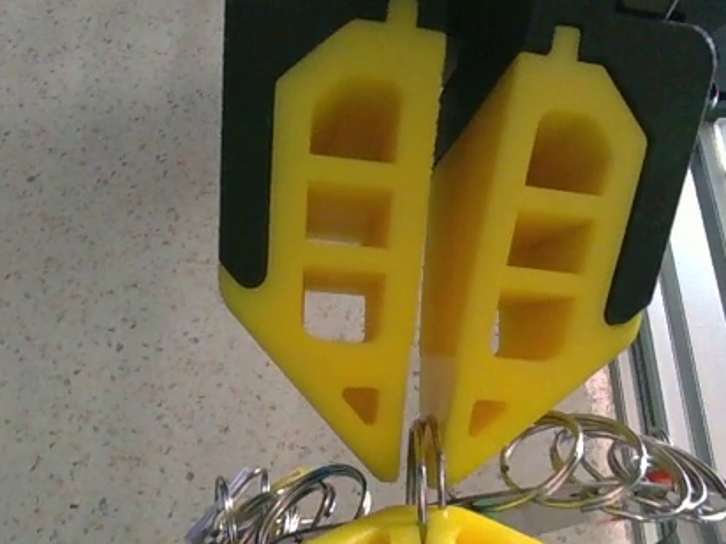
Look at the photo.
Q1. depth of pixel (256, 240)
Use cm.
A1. 8.8

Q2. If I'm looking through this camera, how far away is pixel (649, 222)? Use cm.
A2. 9.0

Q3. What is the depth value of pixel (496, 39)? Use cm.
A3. 9.5

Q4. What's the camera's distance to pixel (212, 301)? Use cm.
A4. 33.4

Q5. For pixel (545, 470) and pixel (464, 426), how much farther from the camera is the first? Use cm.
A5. 19.7

